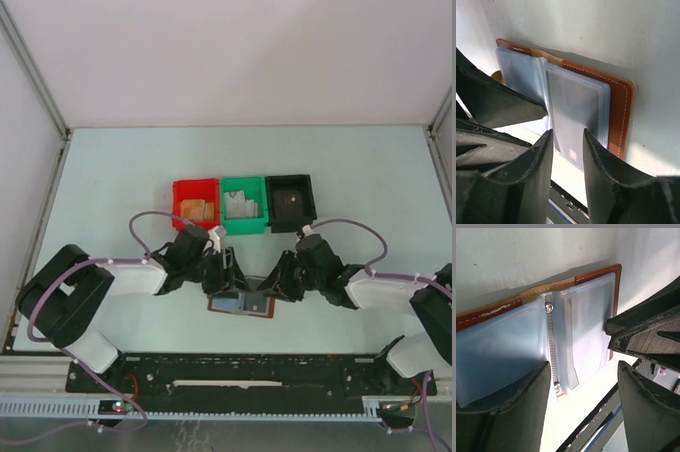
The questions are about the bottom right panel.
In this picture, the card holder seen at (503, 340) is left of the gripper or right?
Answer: My answer: left.
